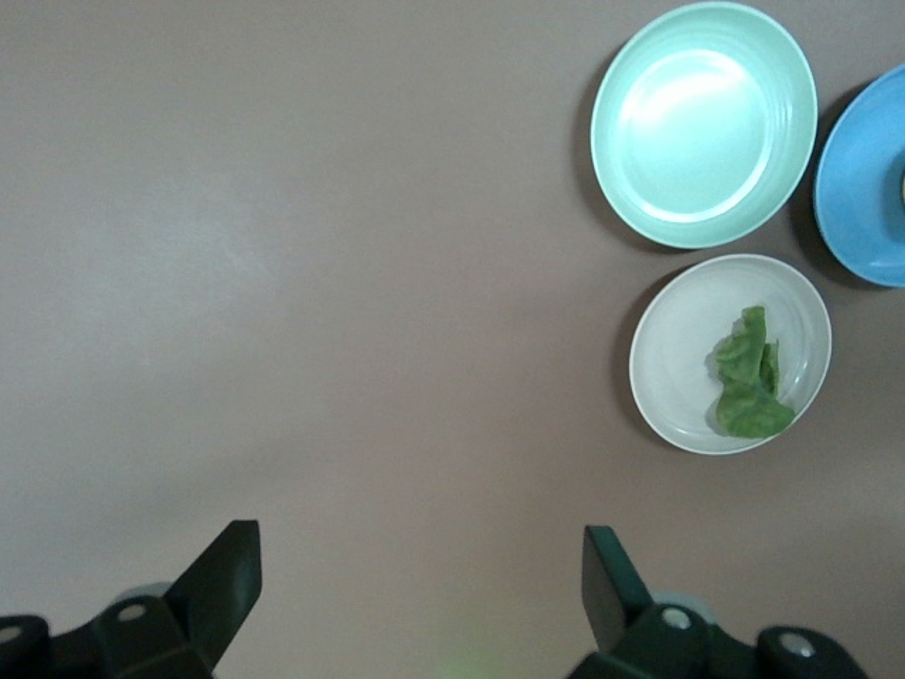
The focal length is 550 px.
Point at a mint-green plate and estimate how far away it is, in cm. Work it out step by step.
Pixel: (704, 116)
Endpoints: (613, 64), (795, 185)
Span in pixels = sqrt((795 - 613)**2 + (185 - 64)**2) = 219 px
Real span ~ 19.5 cm
Distance from the camera = focal length * real span / span in pixels = 550 * 19.5 / 219 = 49.0 cm
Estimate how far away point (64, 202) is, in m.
0.478
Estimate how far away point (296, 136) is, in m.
0.474
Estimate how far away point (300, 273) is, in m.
0.503
